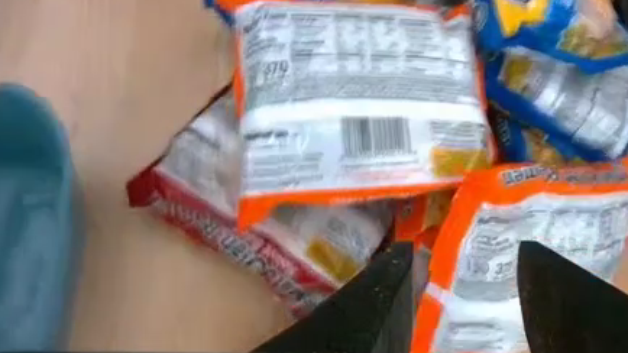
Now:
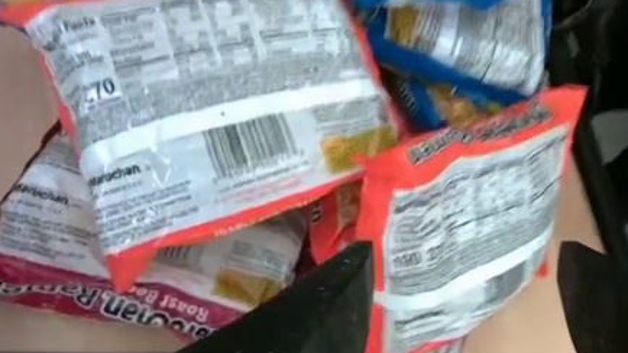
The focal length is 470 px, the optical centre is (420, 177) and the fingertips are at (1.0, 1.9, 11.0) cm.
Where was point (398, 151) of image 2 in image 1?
[493, 171]
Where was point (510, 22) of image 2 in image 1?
[609, 90]
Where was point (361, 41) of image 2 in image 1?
[479, 76]
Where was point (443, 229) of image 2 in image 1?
[514, 250]
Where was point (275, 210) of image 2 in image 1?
[382, 194]
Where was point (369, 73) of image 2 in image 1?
[481, 104]
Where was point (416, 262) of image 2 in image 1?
[484, 271]
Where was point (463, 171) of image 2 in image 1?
[543, 205]
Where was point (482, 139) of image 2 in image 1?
[566, 182]
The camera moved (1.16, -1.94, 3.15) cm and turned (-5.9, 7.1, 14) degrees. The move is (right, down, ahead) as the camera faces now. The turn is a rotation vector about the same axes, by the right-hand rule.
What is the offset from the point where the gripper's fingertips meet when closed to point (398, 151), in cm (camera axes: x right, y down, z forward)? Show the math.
Match in image 1: (493, 171)
Lens distortion: small
Corrected for the turn = (493, 171) rotated by (5.9, -7.1, -14) degrees = (426, 113)
Disparity in y = 113 - 151 = -38 px
Pixels from centre = 113 - 177 = -64 px
Depth = (focal length × move down - pixels from centre × move ahead) / disparity = (470 × (-1.94) - (-64) × 3.15) / (-38) = (-911.8 - (-201.6)) / (-38) = -710.2 / (-38) = 18.7 cm
Right of the camera = (x - centre x) × depth / focal length = (398 - 420) × 18.7 / 470 = -0.9 cm
Down from the camera = (y - centre y) × depth / focal length = (151 - 177) × 18.7 / 470 = -1.0 cm
Offset = (right, down, depth) - fingertips = (-0.9, -1.0, 18.7) - (1.0, 1.9, 11.0) = (-1.9, -2.9, 7.7) cm
Would closing now pinch that exact spot? no
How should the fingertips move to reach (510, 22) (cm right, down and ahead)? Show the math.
Match in image 1: (609, 90)
Lens distortion: small
Corrected for the turn = (609, 90) rotated by (5.9, -7.1, -14) degrees = (517, 7)
Disparity in y = 7 - 22 = -15 px
Pixels from centre = 7 - 177 = -170 px
Depth = (focal length × move down - pixels from centre × move ahead) / disparity = (470 × (-1.94) - (-170) × 3.15) / (-15) = (-911.8 - (-535.5)) / (-15) = -376.3 / (-15) = 25.1 cm
Right of the camera = (x - centre x) × depth / focal length = (510 - 420) × 25.1 / 470 = 4.8 cm
Down from the camera = (y - centre y) × depth / focal length = (22 - 177) × 25.1 / 470 = -8.3 cm
Offset = (right, down, depth) - fingertips = (4.8, -8.3, 25.1) - (1.0, 1.9, 11.0) = (3.8, -10.2, 14.1) cm
Would closing now pinch that exact spot? no
